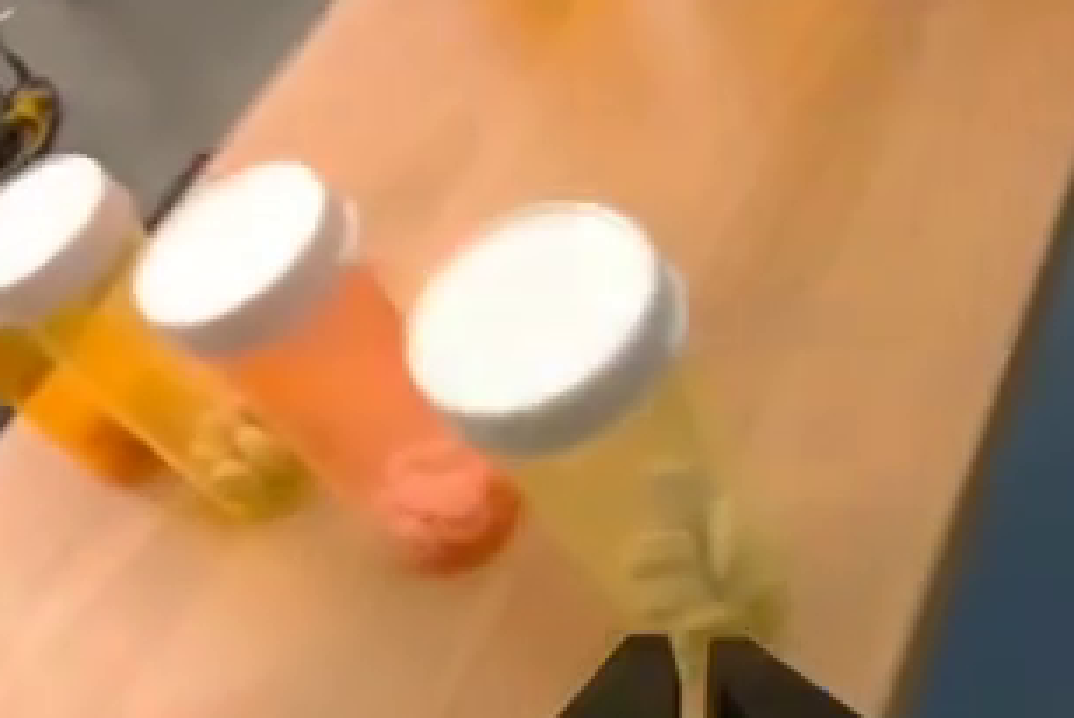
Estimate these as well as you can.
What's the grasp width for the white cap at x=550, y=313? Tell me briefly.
Approximately 2.5 cm.
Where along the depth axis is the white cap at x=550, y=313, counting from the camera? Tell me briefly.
Maybe 10.7 cm.
